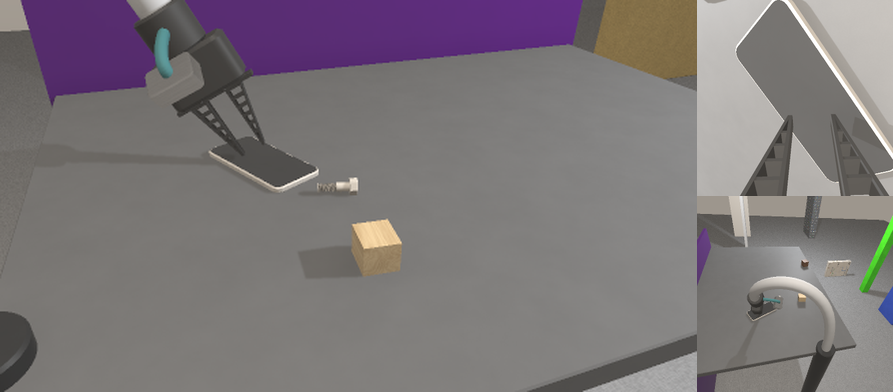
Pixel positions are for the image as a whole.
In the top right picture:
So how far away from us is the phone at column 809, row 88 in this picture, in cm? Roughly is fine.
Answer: 17 cm.
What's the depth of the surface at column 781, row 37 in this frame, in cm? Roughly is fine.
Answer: 16 cm.
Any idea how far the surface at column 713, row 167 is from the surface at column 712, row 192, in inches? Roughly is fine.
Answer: 3 in.
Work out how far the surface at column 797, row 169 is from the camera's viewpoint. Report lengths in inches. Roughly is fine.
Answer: 9 in.
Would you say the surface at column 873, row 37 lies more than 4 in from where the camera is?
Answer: Yes.
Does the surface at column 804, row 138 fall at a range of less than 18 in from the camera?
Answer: Yes.
